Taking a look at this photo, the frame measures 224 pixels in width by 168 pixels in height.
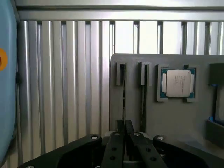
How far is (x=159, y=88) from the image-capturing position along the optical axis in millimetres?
213

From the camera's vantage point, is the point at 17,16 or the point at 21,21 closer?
the point at 17,16

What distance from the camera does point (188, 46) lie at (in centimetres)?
22.9

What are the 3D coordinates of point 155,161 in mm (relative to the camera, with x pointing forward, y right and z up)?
(72, 23, -40)

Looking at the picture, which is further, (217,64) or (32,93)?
(32,93)

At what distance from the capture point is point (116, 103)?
230mm

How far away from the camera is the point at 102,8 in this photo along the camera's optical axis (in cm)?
22.6

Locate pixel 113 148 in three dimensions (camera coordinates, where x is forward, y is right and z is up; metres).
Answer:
(0.089, 0.001, -0.040)

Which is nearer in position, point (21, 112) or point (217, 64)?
point (217, 64)

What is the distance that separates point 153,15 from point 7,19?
0.216 meters

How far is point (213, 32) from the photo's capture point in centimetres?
22.8

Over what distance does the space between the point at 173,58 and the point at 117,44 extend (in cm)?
9.4

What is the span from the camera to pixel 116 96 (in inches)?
9.01

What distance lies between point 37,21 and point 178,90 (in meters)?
0.253

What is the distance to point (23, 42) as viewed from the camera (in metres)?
0.226

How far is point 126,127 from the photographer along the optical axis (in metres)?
0.132

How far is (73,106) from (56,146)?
76 millimetres
